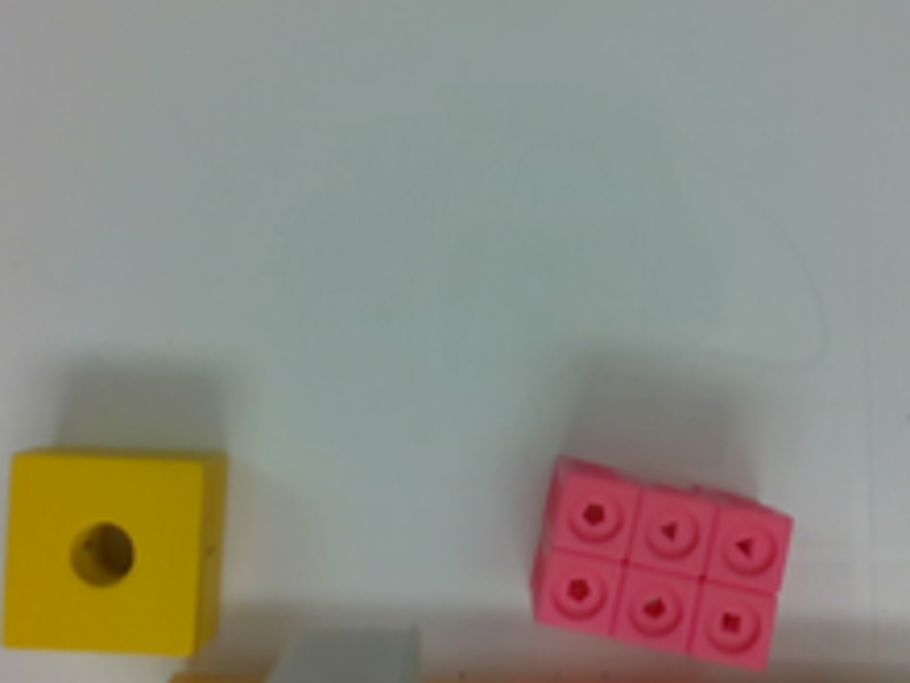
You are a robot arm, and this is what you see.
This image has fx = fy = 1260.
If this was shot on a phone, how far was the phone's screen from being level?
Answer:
Around 1°.
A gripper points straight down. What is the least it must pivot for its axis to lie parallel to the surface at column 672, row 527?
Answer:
Around 86°.
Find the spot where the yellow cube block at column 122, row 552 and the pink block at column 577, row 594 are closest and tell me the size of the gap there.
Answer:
Around 8 centimeters.
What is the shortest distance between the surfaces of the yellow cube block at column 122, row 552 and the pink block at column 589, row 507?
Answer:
Around 9 centimeters.
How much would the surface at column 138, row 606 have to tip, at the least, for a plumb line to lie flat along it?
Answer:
Around 89°.
